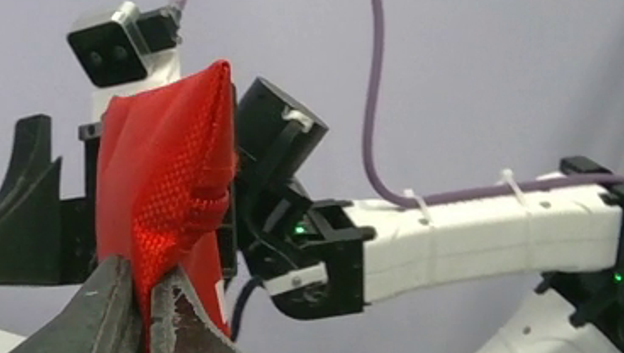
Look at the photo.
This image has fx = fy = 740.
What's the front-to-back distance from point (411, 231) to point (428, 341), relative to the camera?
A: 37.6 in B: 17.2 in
B: 17.2 in
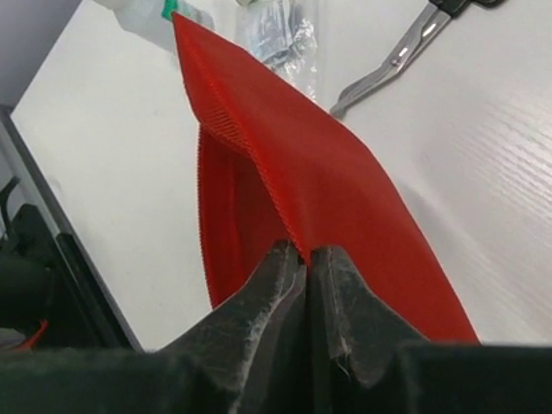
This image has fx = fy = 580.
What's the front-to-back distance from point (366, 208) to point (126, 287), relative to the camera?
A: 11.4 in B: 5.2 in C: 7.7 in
A: 11.4 in
